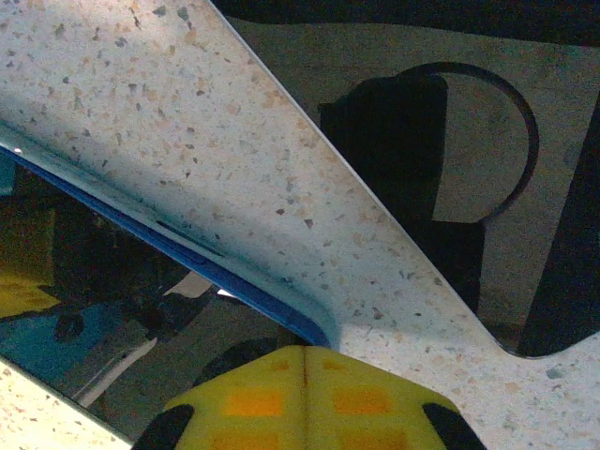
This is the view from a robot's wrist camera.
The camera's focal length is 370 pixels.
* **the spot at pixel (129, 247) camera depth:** 9.7 cm
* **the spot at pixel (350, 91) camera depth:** 8.0 cm
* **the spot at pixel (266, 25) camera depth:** 8.0 cm
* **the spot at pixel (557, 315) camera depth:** 8.3 cm
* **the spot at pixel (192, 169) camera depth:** 9.3 cm
